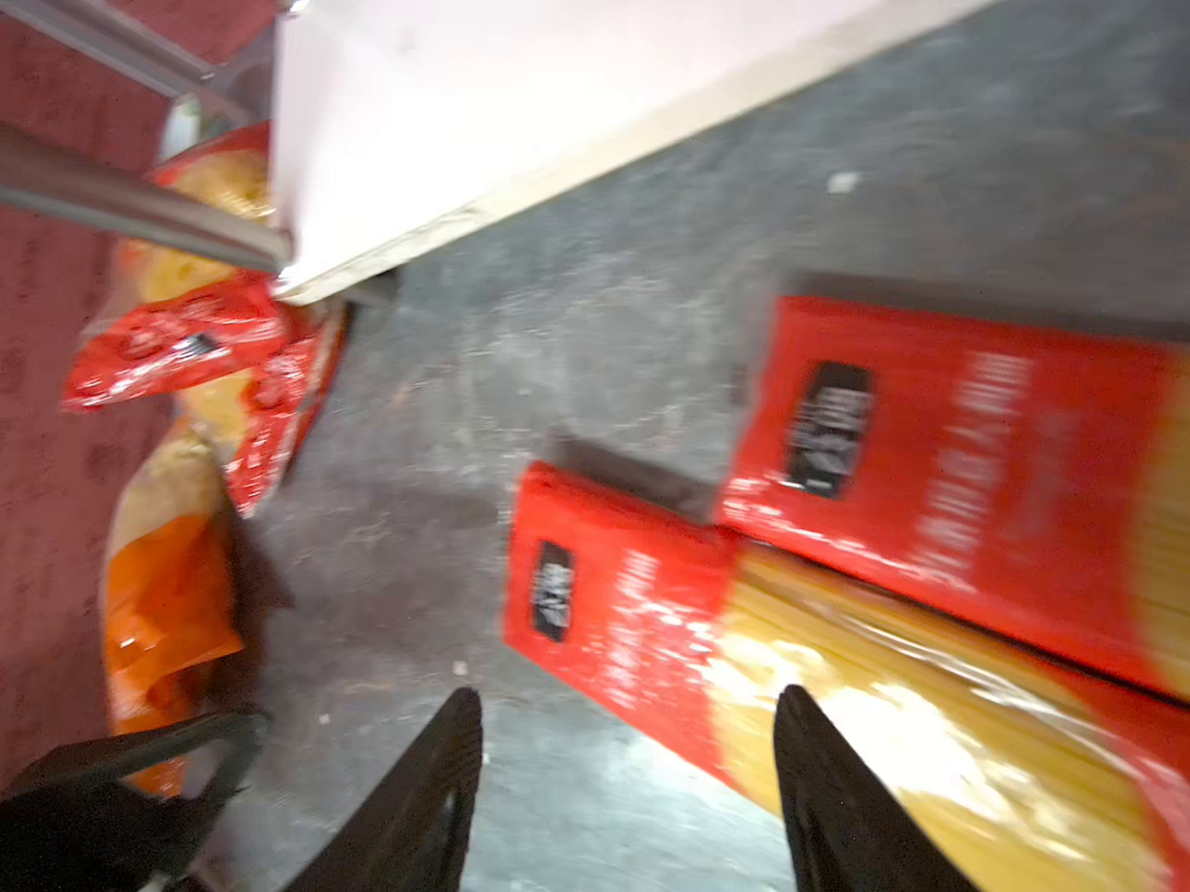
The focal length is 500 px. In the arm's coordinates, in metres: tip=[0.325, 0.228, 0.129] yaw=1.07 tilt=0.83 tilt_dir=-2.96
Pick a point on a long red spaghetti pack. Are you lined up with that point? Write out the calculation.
Long red spaghetti pack: at (1087, 490)
Where the gripper would land if lowered vertically: (762, 630)
Gap right in the image ≈ 0.084 m
Gap up in the image ≈ 0.040 m
Image right, in the arm's axes = (cos(yaw), sin(yaw)) = (cos(1.07), sin(1.07)) = (0.480, 0.877)
Image up, in the arm's axes = (-sin(yaw), cos(yaw)) = (-0.877, 0.480)
Move = gap right * image right + gap up * image up = 0.084 * (0.480, 0.877) + 0.040 * (-0.877, 0.480) = (0.005, 0.093) m
Goal = tip + move = (0.325, 0.228) + (0.005, 0.093) = (0.330, 0.321) m
Distance to move = sqrt(0.005^2 + 0.093^2) = 0.093 m
Lined up (within 0.02 m)? 0.093 >= 0.02, so no
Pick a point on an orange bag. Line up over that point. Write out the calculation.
Orange bag: at (165, 568)
Where the gripper would land if lowered vertically: (762, 630)
Gap right in the image ≈ -0.430 m
Gap up in the image ≈ -0.001 m
Image right, in the arm's axes = (cos(yaw), sin(yaw)) = (cos(1.07), sin(1.07)) = (0.480, 0.877)
Image up, in the arm's axes = (-sin(yaw), cos(yaw)) = (-0.877, 0.480)
Move = gap right * image right + gap up * image up = -0.430 * (0.480, 0.877) + (-0.001) * (-0.877, 0.480) = (-0.206, -0.378) m
Goal = tip + move = (0.325, 0.228) + (-0.206, -0.378) = (0.119, -0.150) m
Distance to move = sqrt((-0.206)^2 + (-0.378)^2) = 0.430 m
Lined up before the move (within 0.02 m)? 0.430 >= 0.02, so no
